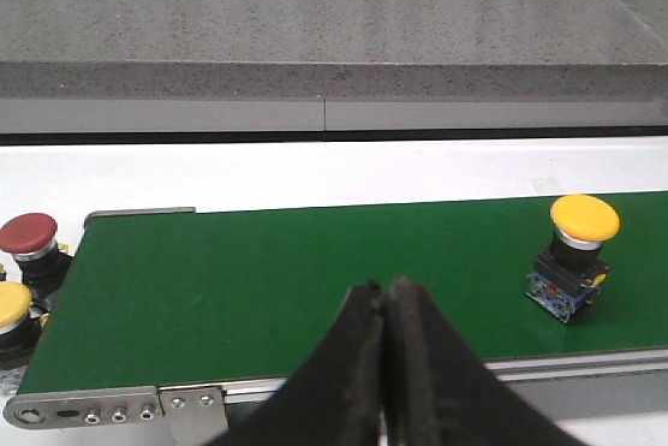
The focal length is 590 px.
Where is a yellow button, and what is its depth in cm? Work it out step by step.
Position in the image: (585, 218)
Edge pixels: (552, 218), (618, 218)
Span in pixels = 618 - 552 = 66 px
Actual span ≈ 3.7 cm
Distance = focal length · actual span / span in pixels = 590 · 3.7 / 66 = 33.1 cm
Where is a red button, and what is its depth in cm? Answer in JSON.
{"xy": [28, 232], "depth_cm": 40.8}
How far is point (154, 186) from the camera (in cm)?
57.0
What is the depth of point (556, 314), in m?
0.37
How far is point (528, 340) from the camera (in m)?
0.36
